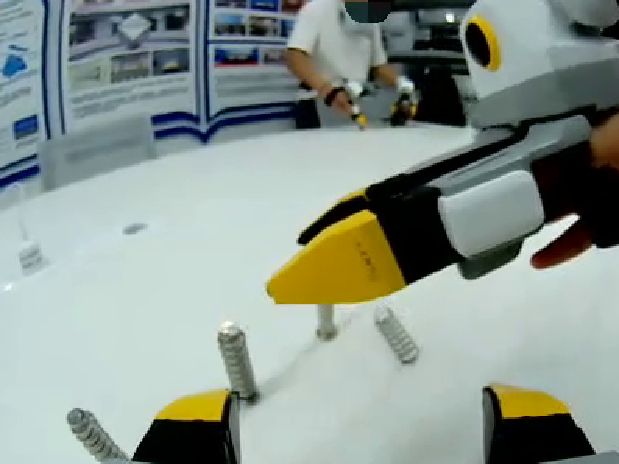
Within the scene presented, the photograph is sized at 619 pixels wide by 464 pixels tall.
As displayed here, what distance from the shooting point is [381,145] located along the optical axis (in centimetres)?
96.9

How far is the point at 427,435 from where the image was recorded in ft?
0.503

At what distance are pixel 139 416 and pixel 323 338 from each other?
0.147m

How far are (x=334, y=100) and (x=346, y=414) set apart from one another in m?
1.252

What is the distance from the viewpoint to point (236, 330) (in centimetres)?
16.9

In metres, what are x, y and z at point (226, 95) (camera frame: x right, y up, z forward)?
(-0.627, 0.989, 2.226)

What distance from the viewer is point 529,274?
0.951 ft

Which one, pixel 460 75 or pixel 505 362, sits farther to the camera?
pixel 460 75

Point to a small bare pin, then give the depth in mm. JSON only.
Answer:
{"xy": [326, 319], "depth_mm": 232}

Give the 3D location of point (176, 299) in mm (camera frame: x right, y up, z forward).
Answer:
(-127, -63, 291)

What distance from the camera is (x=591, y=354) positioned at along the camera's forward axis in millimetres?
176

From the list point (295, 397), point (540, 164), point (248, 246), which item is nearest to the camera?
point (540, 164)

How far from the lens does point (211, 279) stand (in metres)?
0.322

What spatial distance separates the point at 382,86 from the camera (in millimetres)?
1533

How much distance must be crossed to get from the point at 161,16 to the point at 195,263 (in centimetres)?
213.4

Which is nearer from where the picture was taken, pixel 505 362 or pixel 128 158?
pixel 505 362

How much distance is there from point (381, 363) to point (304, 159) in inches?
25.82

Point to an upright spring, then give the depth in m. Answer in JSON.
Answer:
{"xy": [236, 362], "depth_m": 0.171}

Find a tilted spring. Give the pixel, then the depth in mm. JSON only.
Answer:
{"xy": [395, 333], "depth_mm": 227}

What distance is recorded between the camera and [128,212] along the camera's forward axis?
52.0 cm
